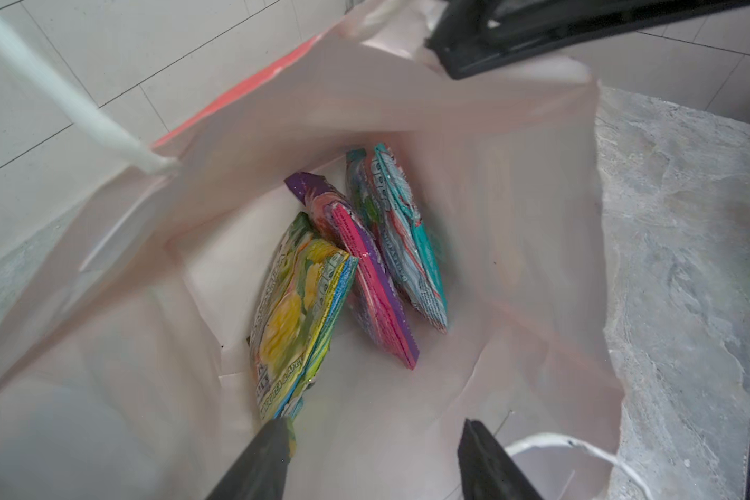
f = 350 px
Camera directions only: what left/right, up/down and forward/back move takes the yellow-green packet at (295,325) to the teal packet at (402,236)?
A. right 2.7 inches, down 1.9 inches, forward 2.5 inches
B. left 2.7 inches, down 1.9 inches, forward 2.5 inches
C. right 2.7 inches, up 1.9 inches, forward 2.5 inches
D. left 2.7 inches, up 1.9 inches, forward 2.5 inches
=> C
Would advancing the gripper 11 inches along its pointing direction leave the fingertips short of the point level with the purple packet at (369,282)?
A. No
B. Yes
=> A
